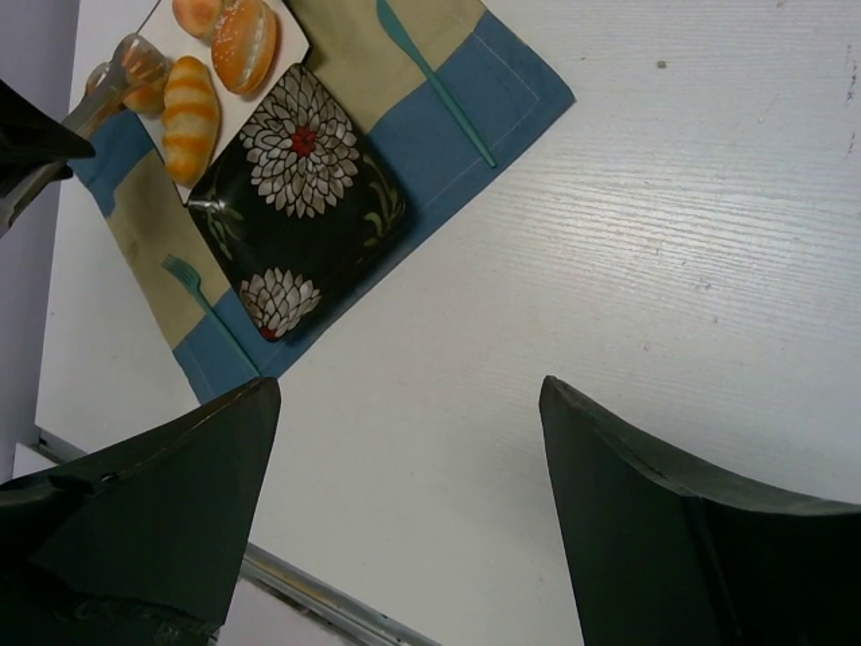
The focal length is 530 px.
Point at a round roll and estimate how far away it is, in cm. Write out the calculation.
Position in the image: (246, 30)
Opposite edges: (211, 47), (276, 47)
Size in the image = 276 − 211 = 65 px
True size ≈ 5.7 cm
Distance = focal length × true size / size in the image = 530 × 5.7 / 65 = 46.5 cm
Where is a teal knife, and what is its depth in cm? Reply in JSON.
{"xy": [398, 37], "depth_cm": 44.3}
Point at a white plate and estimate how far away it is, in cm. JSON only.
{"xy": [159, 30], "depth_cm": 56.7}
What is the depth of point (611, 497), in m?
0.097
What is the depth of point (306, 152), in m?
0.486
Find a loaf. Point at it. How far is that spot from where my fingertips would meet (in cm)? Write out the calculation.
Where the fingertips would meet: pixel (408, 389), depth ≈ 14.9 cm
Loaf: pixel (193, 113), depth ≈ 50.9 cm
Ahead = object depth − fingertip depth = 50.9 − 14.9 = 36.0 cm
Right of the fingertips ≈ -22.6 cm
Down from the fingertips ≈ -22.9 cm
Straight-line distance = √(ahead² + right² + down²) = √(36.0² + (-22.6)² + (-22.9)²) = 48.3 cm
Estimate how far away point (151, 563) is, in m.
0.080
